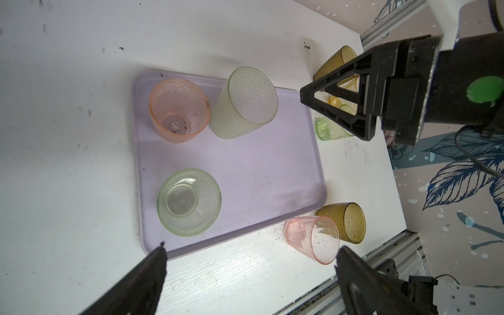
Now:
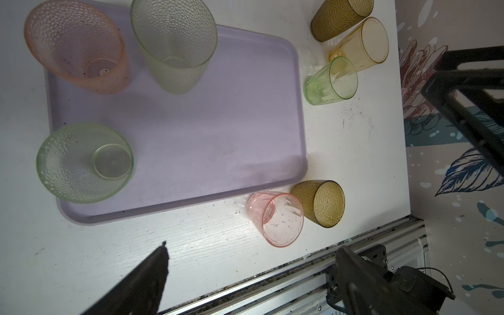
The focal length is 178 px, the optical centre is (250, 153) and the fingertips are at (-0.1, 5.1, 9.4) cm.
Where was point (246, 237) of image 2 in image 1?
[287, 262]
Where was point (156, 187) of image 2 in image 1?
[214, 220]
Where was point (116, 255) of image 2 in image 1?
[183, 289]
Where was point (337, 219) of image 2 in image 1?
[361, 235]
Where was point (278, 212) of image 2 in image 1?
[312, 235]
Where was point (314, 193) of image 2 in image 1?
[343, 214]
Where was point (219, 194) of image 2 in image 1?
[263, 223]
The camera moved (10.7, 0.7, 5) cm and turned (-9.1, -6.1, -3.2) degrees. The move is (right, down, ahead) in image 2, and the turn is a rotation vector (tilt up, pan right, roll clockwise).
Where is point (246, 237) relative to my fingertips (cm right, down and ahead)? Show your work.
Match in image 1: (287, 262)
Lens distortion: small
Without the rotation = (287, 262) rotated by (9.1, 6.1, 3.2) degrees = (298, 231)
Shift in x = 298 - 246 = 52 px
Pixels from centre = 298 - 250 = 48 px
Depth = (focal length × move right - pixels from centre × move ahead) / shift = (178 × 10.7 - 48 × 5) / 52 = (1904.6 - 240) / 52 = 1664.6 / 52 = 32.0 cm
Right of the camera ≈ -0.7 cm
Down from the camera ≈ 14.2 cm
Offset = (right, down, depth) - fingertips = (-0.7, 14.2, 32.0) - (-0.1, 5.1, 9.4) = (-0.6, 9.1, 22.6) cm
Would closing now pinch that exact spot? no
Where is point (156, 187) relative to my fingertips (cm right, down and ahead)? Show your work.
Match in image 1: (214, 220)
Lens distortion: small
Without the rotation = (214, 220) rotated by (9.1, 6.1, 3.2) degrees = (232, 187)
Shift in x = 232 - 156 = 76 px
Pixels from centre = 232 - 250 = -18 px
Depth = (focal length × move right - pixels from centre × move ahead) / shift = (178 × 10.7 - (-18) × 5) / 76 = (1904.6 - (-90)) / 76 = 1994.6 / 76 = 26.2 cm
Right of the camera ≈ -13.9 cm
Down from the camera ≈ 4.7 cm
Offset = (right, down, depth) - fingertips = (-13.9, 4.7, 26.2) - (-0.1, 5.1, 9.4) = (-13.8, -0.4, 16.8) cm
Would closing now pinch that exact spot? no
